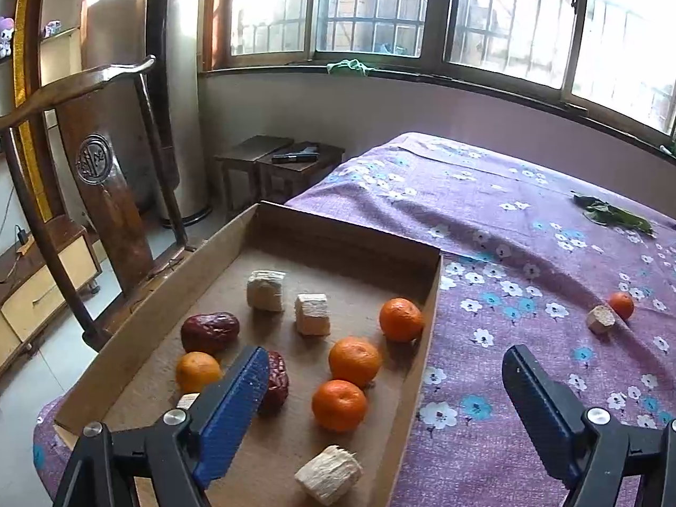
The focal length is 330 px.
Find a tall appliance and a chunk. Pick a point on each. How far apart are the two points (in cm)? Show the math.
Tall appliance: pixel (174, 47), depth: about 113.5 cm
Chunk: pixel (312, 306), depth: about 23.9 cm
Gap in the image plane: about 151.4 cm
Depth gap = 113.5 - 23.9 = 89.6 cm
Distance = sqrt(gap in the image plane^2 + depth gap^2) = sqrt(151.4^2 + 89.6^2) = 175.9 cm
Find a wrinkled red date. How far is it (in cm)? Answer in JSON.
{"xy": [277, 390], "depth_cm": 18.8}
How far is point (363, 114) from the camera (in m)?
1.399
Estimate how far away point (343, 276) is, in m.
0.314
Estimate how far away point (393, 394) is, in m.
0.224
